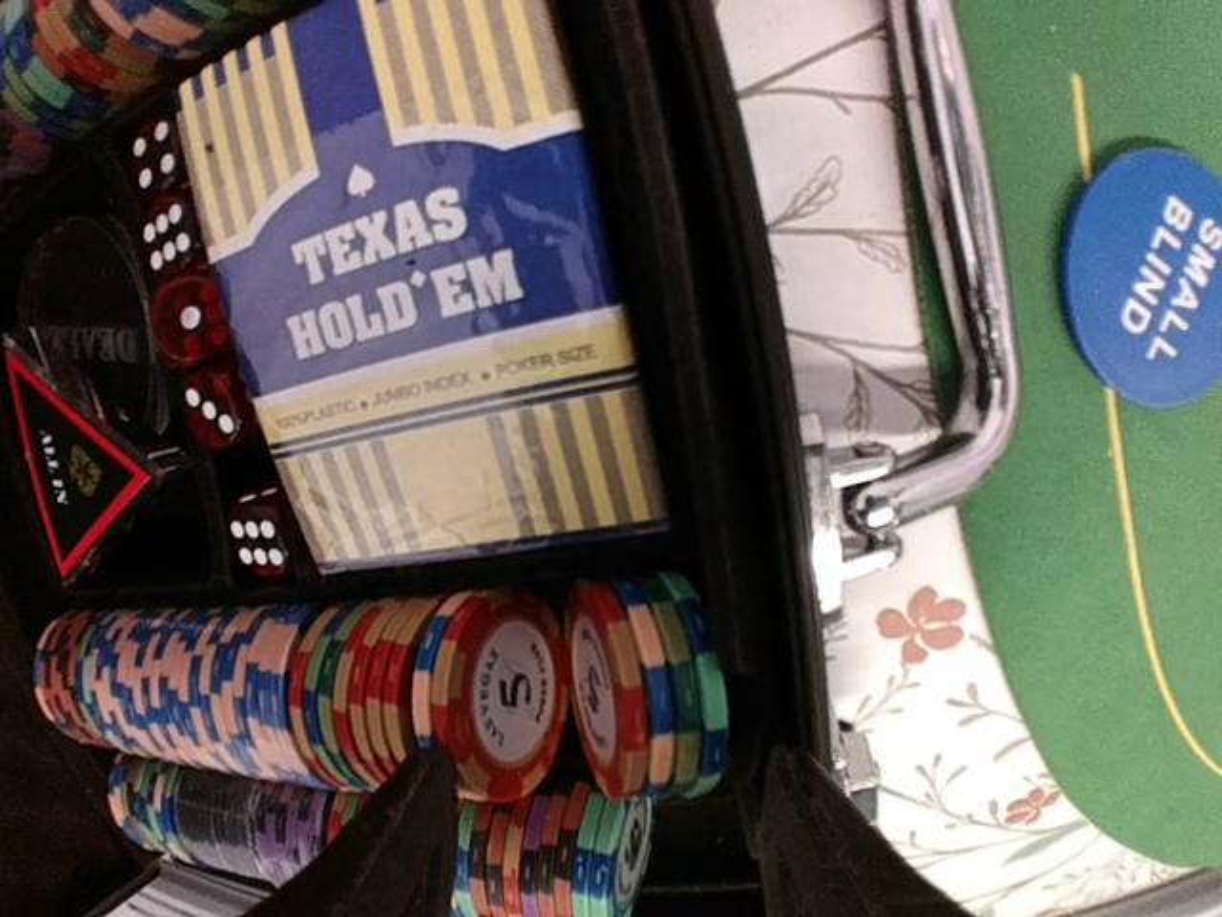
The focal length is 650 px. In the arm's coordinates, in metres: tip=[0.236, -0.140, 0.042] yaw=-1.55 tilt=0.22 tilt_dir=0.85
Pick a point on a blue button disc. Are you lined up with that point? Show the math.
Blue button disc: pixel (1142, 237)
Going straight down, the gripper lands at: (608, 779)
Offset right in the picture ~ 0.093 m
Offset up in the picture ~ 0.088 m
Picture right, in the arm's axes = (cos(yaw), sin(yaw)) = (cos(-1.55), sin(-1.55)) = (0.021, -1.000)
Picture up, in the arm's axes = (-sin(yaw), cos(yaw)) = (1.000, 0.021)
Move = offset right * picture right + offset up * picture up = 0.093 * (0.021, -1.000) + 0.088 * (1.000, 0.021) = (0.090, -0.091) m
Goal = tip + move = (0.236, -0.140) + (0.090, -0.091) = (0.326, -0.231) m
Distance to move = sqrt(0.090**2 + (-0.091)**2) = 0.128 m
Lined up (within 0.02 m)? 0.128 >= 0.02, so no
